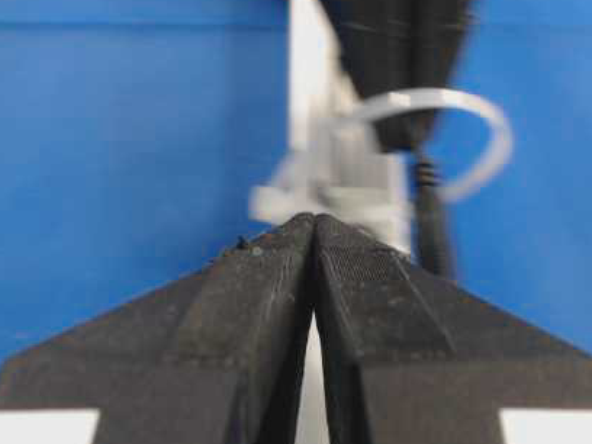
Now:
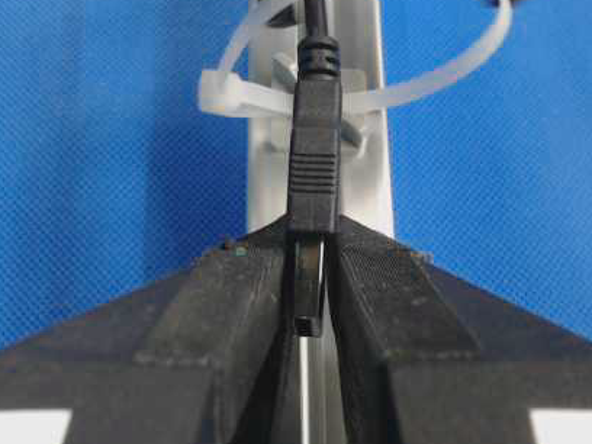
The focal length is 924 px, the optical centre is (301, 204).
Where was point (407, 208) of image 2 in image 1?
hidden
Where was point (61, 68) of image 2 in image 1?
[135, 194]
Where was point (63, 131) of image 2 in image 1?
[136, 243]
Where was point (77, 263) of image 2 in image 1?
hidden
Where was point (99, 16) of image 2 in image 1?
[166, 154]
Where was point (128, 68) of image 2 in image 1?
[190, 195]
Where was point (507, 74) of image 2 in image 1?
[502, 201]
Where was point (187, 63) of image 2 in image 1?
[238, 191]
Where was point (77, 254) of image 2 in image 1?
hidden
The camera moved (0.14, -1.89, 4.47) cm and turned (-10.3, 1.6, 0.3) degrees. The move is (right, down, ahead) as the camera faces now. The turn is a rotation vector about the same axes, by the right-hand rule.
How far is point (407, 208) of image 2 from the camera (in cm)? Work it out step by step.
In image 1: hidden, so can't triangulate
Estimated depth: about 21.5 cm
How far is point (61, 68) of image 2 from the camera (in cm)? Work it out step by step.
In image 1: (135, 194)
Lens distortion: small
Without the rotation = (135, 194) rotated by (10.3, -1.6, -0.3) degrees = (104, 26)
Shift in x = 104 - 61 = 43 px
Pixels from centre = 104 - 301 = -197 px
Depth = (focal length * move right - pixels from centre * move ahead) / shift = (924 * 0.14 - (-197) * 4.47) / 43 = (129.36 - (-880.59)) / 43 = 1009.95 / 43 = 23.5 cm
